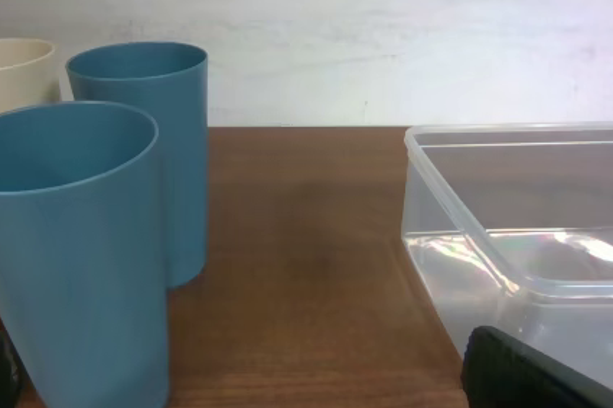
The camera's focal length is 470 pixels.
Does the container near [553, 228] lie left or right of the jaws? Right.
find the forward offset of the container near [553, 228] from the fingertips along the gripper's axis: 286 millimeters.
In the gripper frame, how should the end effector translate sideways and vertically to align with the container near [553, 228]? 275 millimeters right / 142 millimeters down.
